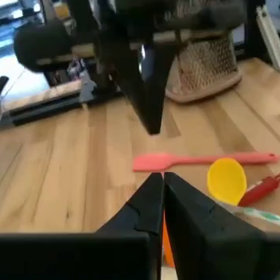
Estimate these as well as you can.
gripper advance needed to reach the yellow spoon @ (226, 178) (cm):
17.0
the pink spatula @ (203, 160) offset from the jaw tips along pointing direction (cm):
24.6
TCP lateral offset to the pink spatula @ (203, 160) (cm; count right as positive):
+8.0
